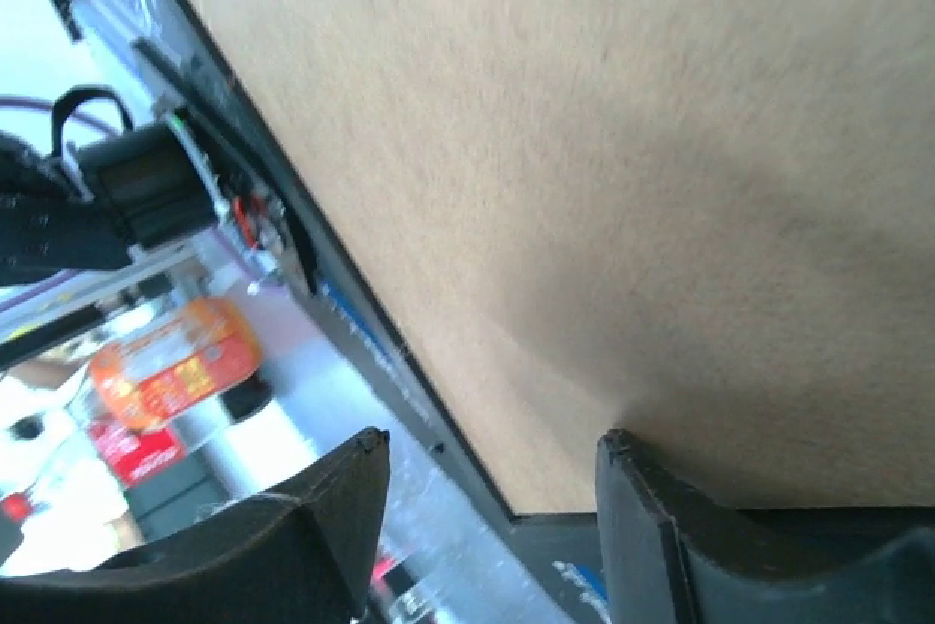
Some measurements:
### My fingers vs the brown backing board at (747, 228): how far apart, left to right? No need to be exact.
right: 0.04m

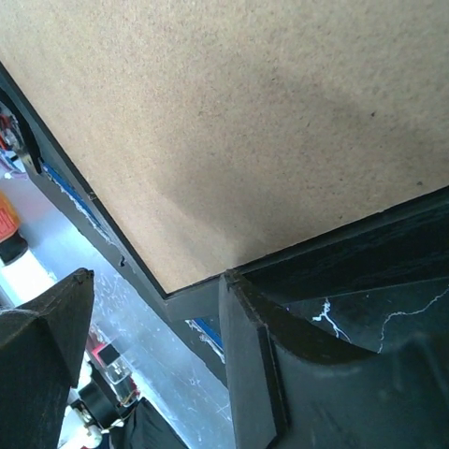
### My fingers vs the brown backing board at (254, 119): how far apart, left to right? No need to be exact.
right: 0.03m

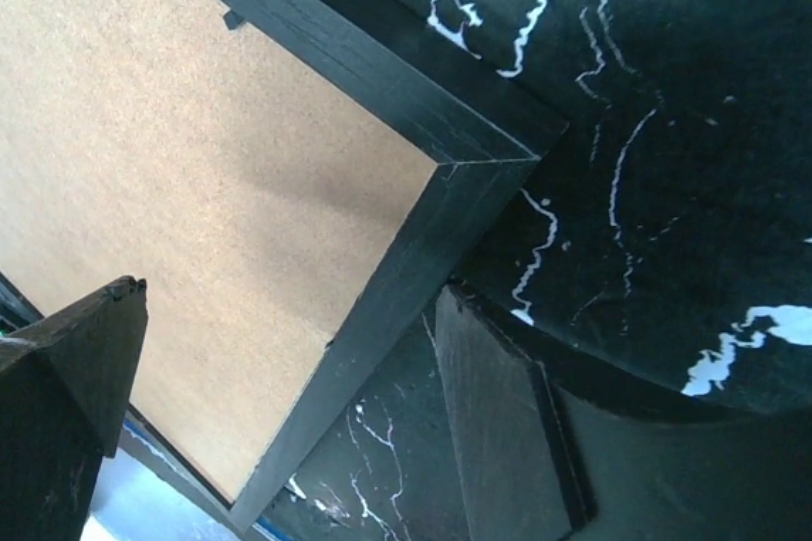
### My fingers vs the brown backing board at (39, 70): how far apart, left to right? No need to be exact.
left: 0.09m

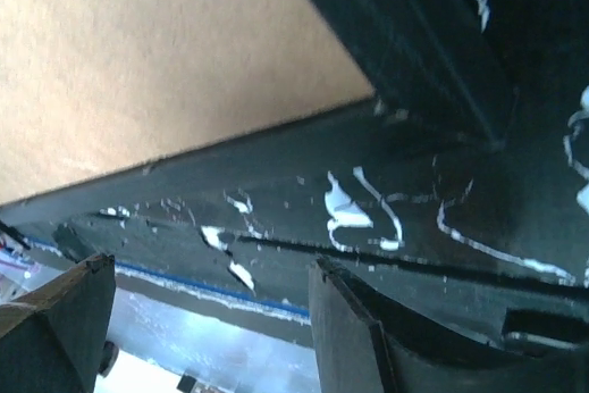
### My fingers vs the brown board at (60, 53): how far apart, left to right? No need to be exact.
left: 0.04m

